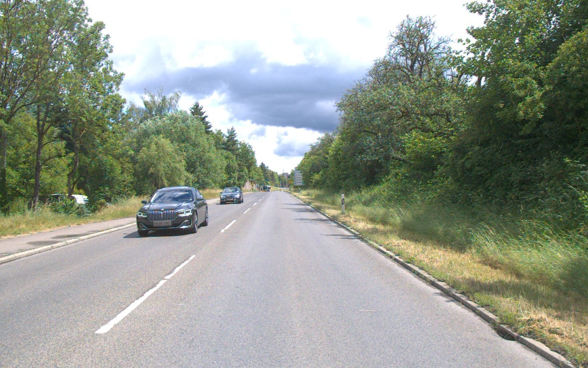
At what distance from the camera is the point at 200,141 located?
70.1m

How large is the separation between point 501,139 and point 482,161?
128 inches

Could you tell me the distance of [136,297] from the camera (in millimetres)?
7324

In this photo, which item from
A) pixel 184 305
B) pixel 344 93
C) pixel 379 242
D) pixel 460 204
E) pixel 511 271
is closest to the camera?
pixel 184 305

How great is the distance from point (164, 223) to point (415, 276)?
34.5 ft

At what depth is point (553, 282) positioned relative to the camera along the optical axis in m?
8.53

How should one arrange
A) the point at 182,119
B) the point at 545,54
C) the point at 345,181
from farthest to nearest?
the point at 182,119, the point at 345,181, the point at 545,54

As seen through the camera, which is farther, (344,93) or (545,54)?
(344,93)

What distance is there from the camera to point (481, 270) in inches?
382

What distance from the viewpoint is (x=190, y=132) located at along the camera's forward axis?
2746 inches

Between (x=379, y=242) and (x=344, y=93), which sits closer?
(x=379, y=242)

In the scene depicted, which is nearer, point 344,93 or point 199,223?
point 199,223

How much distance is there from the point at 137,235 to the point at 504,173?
11991mm

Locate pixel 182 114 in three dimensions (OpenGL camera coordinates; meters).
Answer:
(-15.04, 8.95, -72.29)

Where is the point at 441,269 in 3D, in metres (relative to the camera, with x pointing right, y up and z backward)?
(2.45, -1.36, -8.95)

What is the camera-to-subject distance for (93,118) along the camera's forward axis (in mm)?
29763

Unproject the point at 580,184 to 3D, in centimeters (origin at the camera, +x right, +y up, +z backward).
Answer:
(712, -2, -1332)

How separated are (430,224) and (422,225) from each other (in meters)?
0.29

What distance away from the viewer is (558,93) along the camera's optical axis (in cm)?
1351

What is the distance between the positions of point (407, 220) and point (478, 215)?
228cm

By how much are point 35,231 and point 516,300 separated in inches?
649

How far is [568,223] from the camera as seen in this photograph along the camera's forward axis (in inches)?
446

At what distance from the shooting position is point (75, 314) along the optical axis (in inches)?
255
